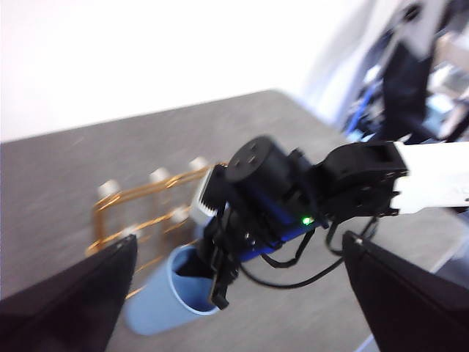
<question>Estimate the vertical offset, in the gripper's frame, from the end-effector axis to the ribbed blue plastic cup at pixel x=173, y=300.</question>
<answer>Down by 0.205 m.</answer>
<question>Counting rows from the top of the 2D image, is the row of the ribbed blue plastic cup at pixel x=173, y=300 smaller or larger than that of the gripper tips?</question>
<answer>Larger.</answer>
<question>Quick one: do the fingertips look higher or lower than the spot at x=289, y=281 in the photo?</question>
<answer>Higher.</answer>
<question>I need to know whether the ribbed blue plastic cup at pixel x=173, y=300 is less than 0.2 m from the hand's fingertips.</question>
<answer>Nope.</answer>
